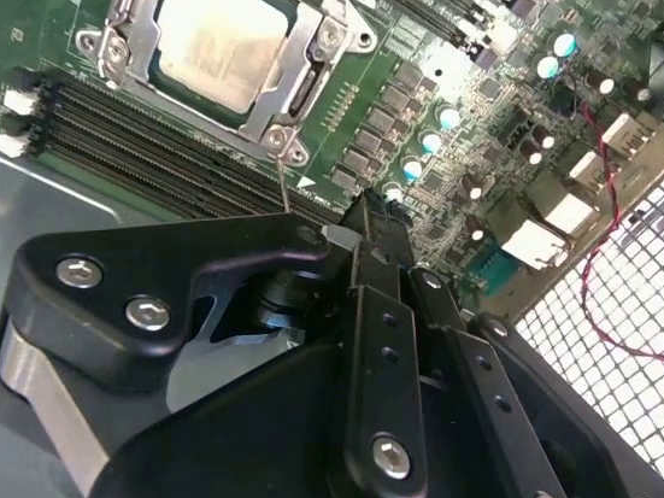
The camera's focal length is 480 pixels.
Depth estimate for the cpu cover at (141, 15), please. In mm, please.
177
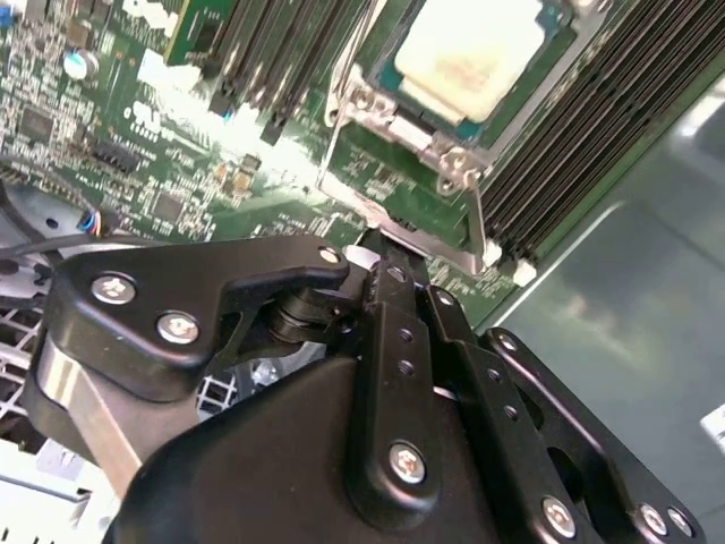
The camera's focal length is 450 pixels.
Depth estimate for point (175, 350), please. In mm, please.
65
